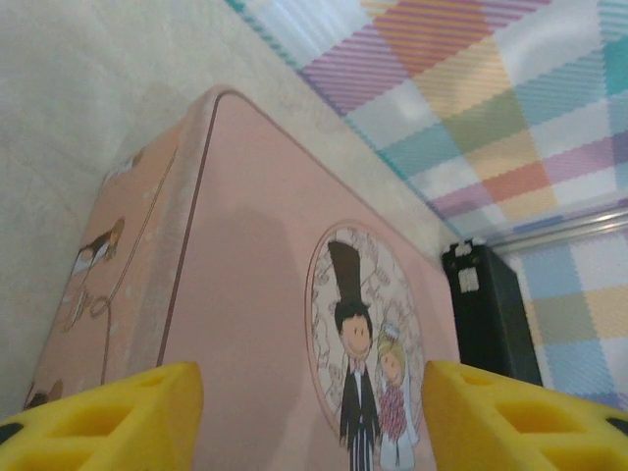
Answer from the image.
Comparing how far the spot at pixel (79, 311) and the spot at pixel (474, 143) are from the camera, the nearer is the spot at pixel (79, 311).
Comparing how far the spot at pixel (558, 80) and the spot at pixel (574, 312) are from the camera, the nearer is the spot at pixel (558, 80).
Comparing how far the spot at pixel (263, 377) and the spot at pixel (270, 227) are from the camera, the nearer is the spot at pixel (263, 377).
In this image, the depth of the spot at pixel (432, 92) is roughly 449 millimetres.
